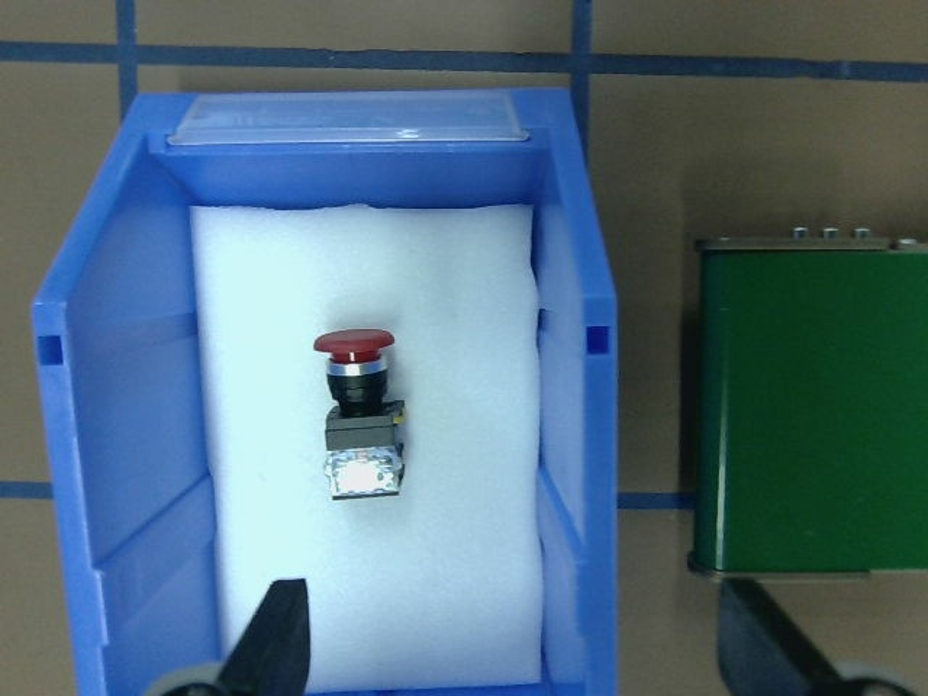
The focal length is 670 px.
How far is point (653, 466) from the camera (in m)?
0.365
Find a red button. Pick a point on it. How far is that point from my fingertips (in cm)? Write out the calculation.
Where the fingertips would meet: at (519, 591), depth ≈ 16.0 cm
Red button: at (353, 347), depth ≈ 31.2 cm
Forward = object depth - fingertip depth = 31.2 - 16.0 = 15.2 cm
Right of the fingertips ≈ -6.6 cm
Down from the fingertips ≈ -5.8 cm
Distance = √(forward² + right² + down²) = √(15.2² + (-6.6)² + (-5.8)²) = 17.6 cm
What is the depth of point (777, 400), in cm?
31.8
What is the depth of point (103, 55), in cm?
33.7
